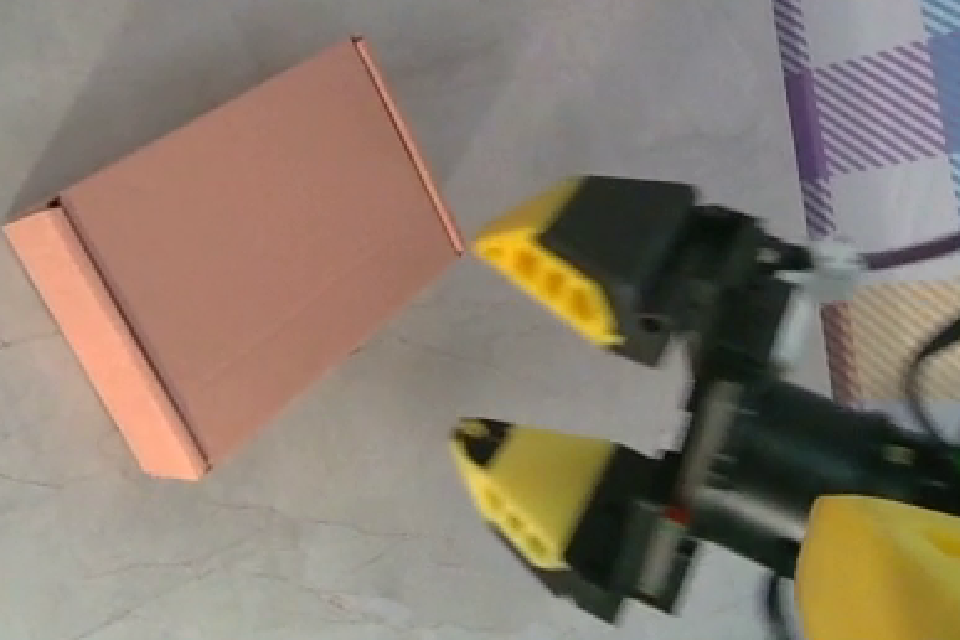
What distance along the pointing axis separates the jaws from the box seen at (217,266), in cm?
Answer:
About 21.5 cm.
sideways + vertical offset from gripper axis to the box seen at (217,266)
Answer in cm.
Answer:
Left by 5.6 cm, down by 9.7 cm.
